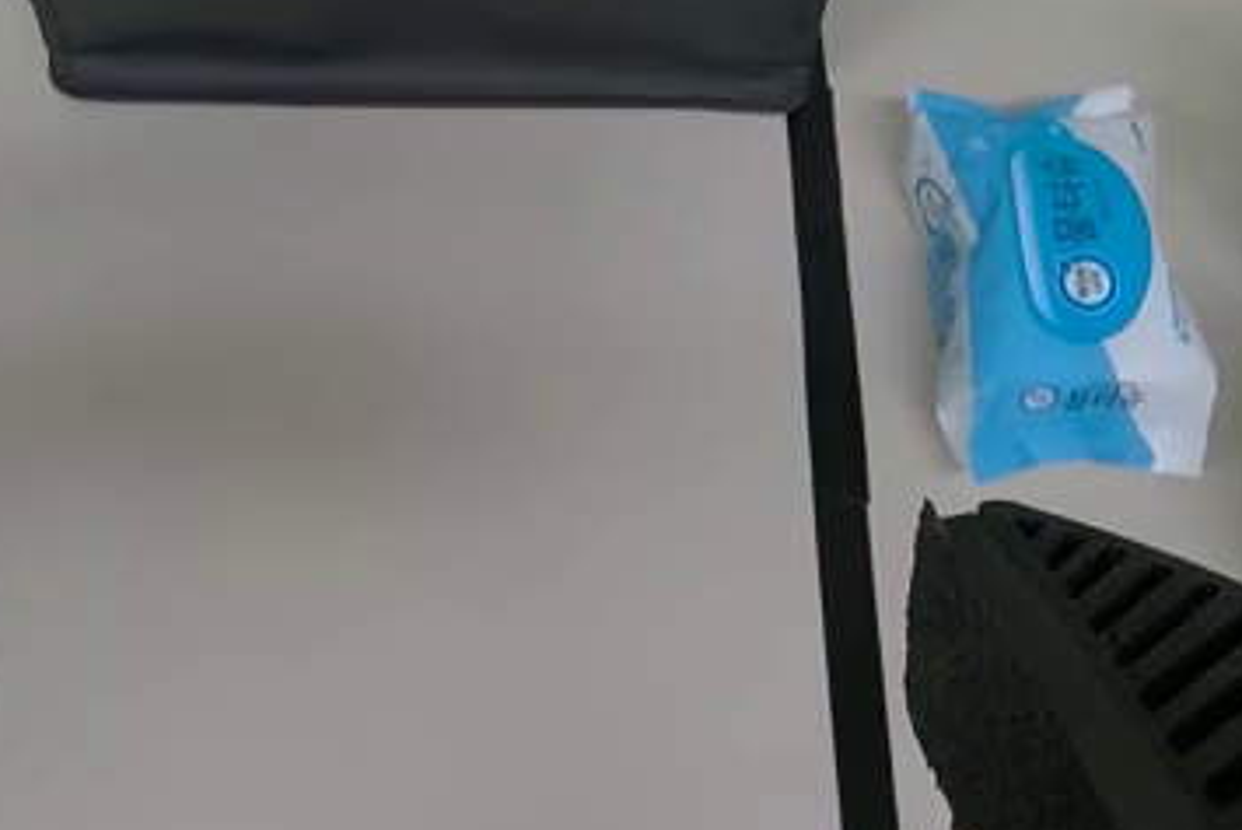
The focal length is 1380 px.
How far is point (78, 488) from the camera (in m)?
0.471
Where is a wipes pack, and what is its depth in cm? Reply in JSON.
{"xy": [1058, 288], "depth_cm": 44.3}
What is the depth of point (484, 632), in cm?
45.2
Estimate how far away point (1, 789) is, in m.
0.428
